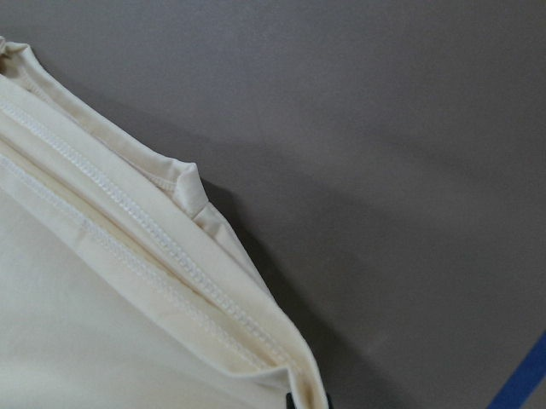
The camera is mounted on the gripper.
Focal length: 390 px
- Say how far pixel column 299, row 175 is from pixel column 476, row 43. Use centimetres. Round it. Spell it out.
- Ten centimetres.
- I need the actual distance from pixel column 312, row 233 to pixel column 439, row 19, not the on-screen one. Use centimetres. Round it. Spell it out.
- Eleven centimetres.
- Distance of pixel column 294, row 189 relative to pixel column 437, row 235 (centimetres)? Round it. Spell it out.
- Seven centimetres.
